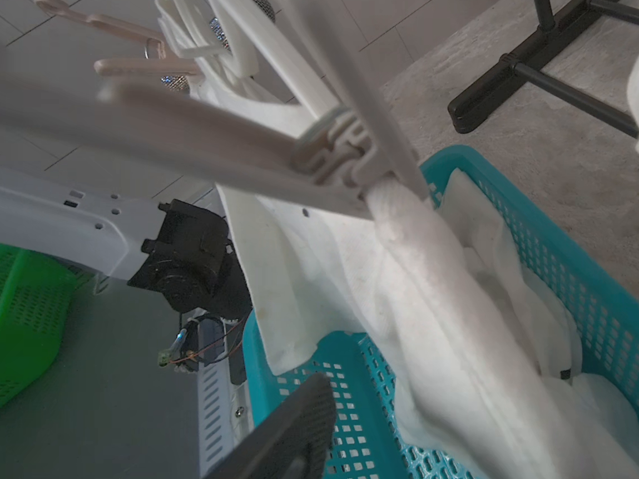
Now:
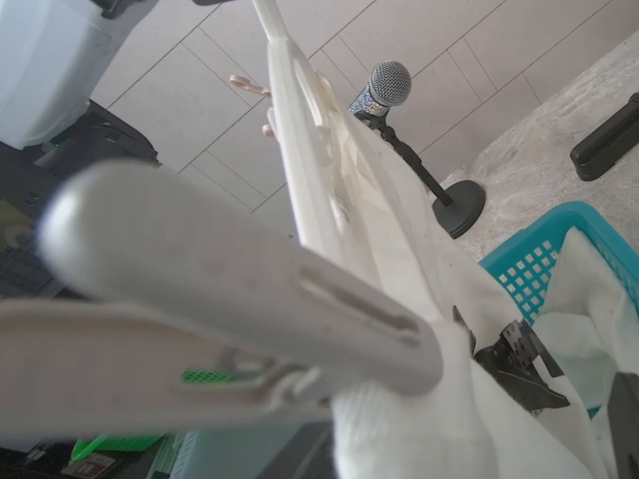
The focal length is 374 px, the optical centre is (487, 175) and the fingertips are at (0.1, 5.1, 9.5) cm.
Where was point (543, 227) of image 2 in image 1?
[429, 168]
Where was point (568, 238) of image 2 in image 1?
[451, 179]
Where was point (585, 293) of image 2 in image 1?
[467, 228]
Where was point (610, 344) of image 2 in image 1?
[492, 266]
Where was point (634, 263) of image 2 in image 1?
[511, 192]
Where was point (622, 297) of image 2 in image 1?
[500, 224]
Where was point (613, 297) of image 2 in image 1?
[493, 226]
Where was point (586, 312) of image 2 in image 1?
[469, 245]
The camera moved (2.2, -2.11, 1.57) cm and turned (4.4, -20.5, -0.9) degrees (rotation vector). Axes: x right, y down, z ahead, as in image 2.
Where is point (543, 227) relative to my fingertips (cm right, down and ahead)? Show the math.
Same point in image 1: (429, 168)
Lens distortion: small, but non-square pixels can throw off triangulation
Estimated depth ≈ 35.2 cm
Right of the camera ≈ 5.2 cm
Down from the camera ≈ 4.5 cm
Offset = (right, down, depth) − fingertips = (5.2, 4.5, 35.2) − (0.1, 5.1, 9.5) = (5.1, -0.6, 25.7) cm
Would closing now pinch that exact spot? no
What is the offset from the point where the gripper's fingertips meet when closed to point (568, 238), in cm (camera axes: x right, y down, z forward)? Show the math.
Same point in image 1: (451, 179)
Lens distortion: small, but non-square pixels can throw off triangulation
Estimated depth ≈ 33.9 cm
Right of the camera ≈ 7.3 cm
Down from the camera ≈ 5.4 cm
Offset = (right, down, depth) − fingertips = (7.3, 5.4, 33.9) − (0.1, 5.1, 9.5) = (7.2, 0.3, 24.4) cm
Would closing now pinch that exact spot? no
